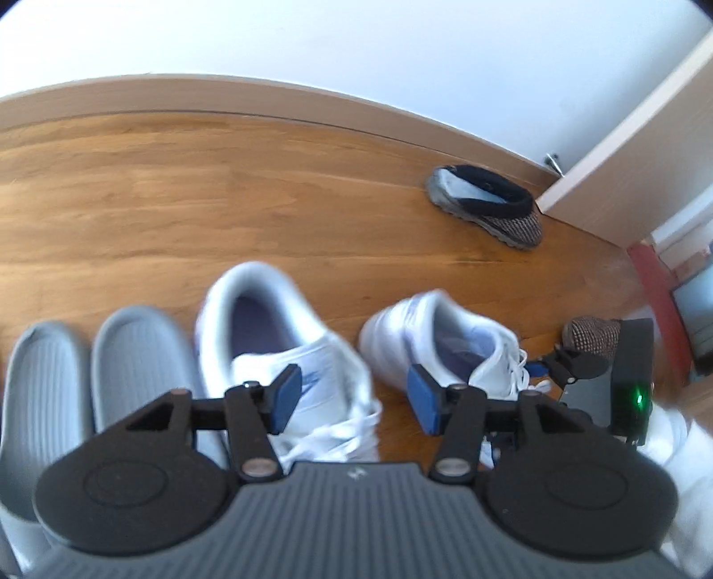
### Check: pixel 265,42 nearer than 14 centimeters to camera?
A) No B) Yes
A

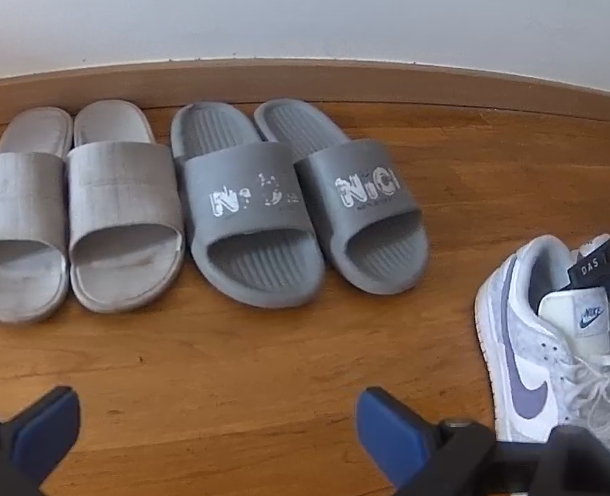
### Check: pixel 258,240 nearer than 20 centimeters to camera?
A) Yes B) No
B

